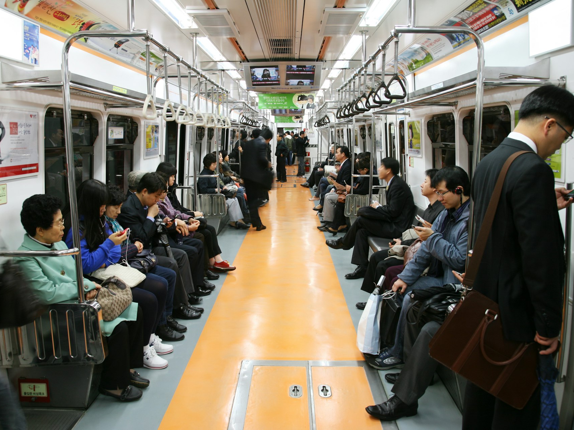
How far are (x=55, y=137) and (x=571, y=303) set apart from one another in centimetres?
407

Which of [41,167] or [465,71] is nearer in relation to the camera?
[41,167]

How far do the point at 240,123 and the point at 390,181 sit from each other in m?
7.55

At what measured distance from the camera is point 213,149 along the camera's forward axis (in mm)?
12273

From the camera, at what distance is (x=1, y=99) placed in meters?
2.95

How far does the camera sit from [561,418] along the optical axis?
8.88 ft

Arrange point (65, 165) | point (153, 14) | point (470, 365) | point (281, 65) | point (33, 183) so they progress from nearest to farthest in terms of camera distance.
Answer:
point (470, 365) < point (33, 183) < point (65, 165) < point (153, 14) < point (281, 65)

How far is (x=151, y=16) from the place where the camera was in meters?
5.09

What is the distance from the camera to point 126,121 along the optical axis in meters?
5.59

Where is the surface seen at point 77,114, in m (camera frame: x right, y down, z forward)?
(-2.09, -1.01, 4.41)

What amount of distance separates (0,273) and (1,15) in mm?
1983

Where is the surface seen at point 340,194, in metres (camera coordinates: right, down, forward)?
(0.98, -0.37, 8.13)

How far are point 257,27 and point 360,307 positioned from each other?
4.36 m

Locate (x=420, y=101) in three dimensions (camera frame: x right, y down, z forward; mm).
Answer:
(1172, -990, 3900)

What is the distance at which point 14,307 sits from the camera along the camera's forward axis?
1.92 metres

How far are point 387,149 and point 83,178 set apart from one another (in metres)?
5.73

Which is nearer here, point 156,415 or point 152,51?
point 156,415

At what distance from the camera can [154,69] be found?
6645 mm

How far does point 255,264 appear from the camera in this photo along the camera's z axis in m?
6.56

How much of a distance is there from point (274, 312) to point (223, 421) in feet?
6.21

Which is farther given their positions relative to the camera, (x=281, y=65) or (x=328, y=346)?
(x=281, y=65)

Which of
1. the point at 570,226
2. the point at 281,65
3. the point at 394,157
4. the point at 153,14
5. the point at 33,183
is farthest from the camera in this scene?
the point at 281,65

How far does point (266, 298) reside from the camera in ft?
16.9
